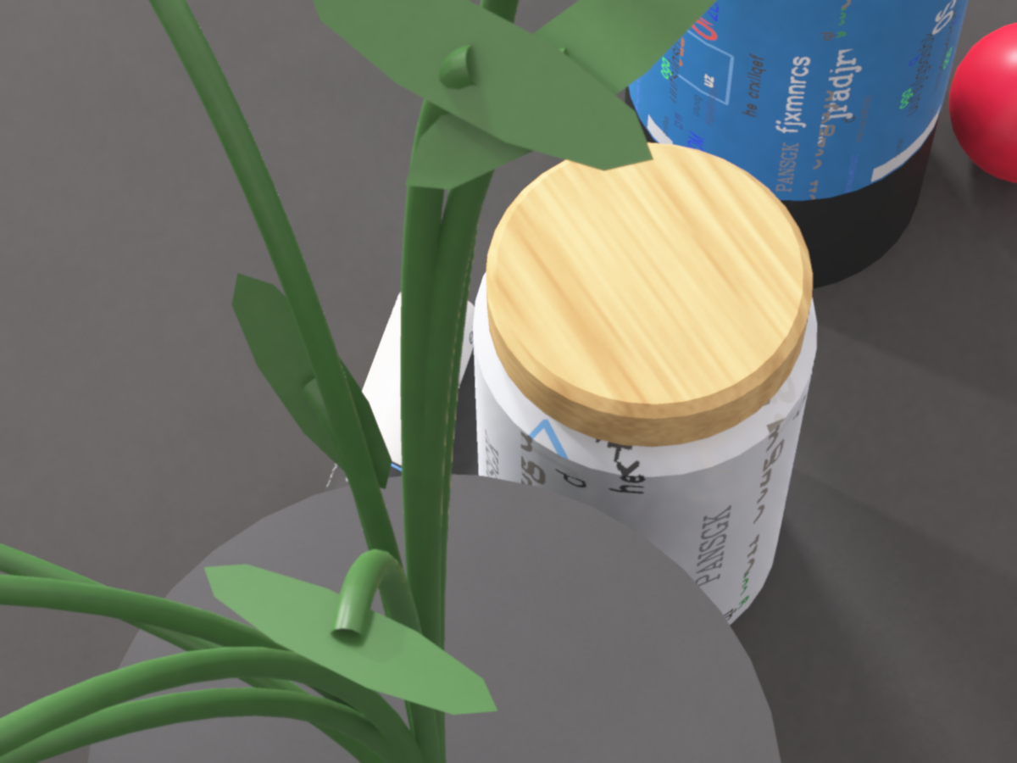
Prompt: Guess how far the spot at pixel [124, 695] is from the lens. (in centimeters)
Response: 28.4 centimeters

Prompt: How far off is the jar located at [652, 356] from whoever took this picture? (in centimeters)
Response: 44.9 centimeters

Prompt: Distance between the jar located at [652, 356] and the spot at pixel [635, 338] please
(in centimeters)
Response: 0.5 centimeters

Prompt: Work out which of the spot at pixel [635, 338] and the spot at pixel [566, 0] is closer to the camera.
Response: The spot at pixel [635, 338]

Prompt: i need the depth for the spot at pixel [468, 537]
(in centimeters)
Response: 43.6 centimeters

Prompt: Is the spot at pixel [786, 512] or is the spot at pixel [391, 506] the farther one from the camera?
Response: The spot at pixel [786, 512]

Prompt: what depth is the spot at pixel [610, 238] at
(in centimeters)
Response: 46.3 centimeters

